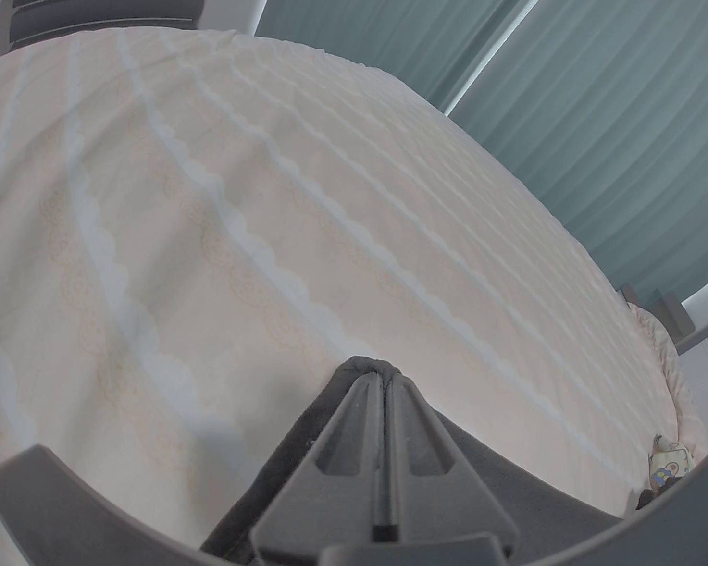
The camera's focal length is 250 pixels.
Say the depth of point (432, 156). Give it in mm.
384 mm
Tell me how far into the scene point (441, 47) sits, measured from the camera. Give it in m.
0.826 m
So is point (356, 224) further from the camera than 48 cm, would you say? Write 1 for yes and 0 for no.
0
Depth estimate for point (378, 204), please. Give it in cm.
22.4 cm
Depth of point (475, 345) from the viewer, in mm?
181 mm
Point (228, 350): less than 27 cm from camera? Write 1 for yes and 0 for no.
1
